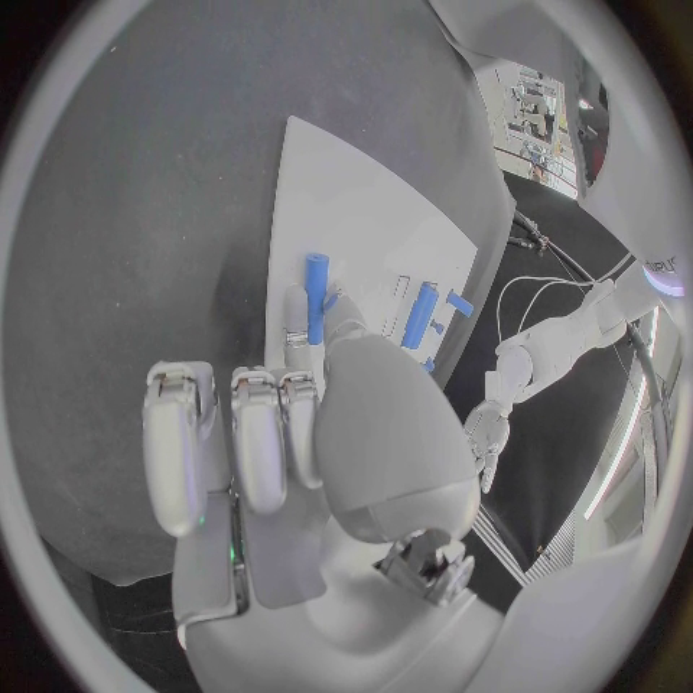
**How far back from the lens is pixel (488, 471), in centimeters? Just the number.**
27.7

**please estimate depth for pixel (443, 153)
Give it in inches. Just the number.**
6.1

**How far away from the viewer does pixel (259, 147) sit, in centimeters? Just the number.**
7.5

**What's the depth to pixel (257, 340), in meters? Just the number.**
0.130

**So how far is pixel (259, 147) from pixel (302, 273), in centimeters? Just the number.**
6.7

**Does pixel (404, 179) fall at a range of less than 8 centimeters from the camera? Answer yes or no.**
no

